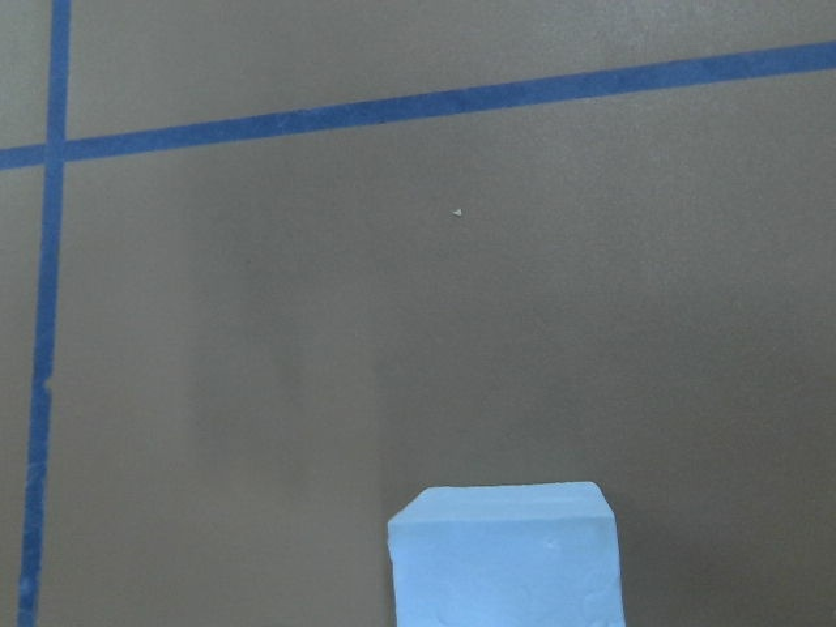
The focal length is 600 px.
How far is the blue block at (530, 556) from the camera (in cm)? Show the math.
True size ≈ 5.7 cm
Edge pixels: (392, 561), (618, 553)
Size in the image = √((618 - 392)² + (561 - 553)²) = 226 px
Depth = focal length × true size / size in the image = 600 × 5.7 / 226 = 15.1 cm
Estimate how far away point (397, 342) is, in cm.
22.9
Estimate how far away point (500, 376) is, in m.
0.22
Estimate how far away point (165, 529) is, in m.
0.24
